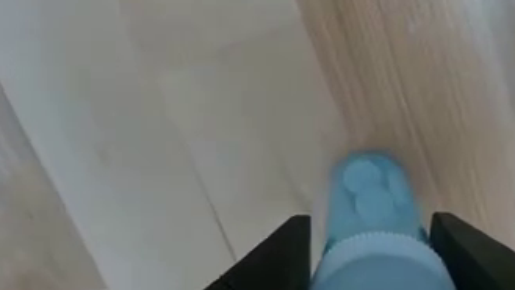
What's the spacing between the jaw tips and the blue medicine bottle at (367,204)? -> Something like 0.8 cm.
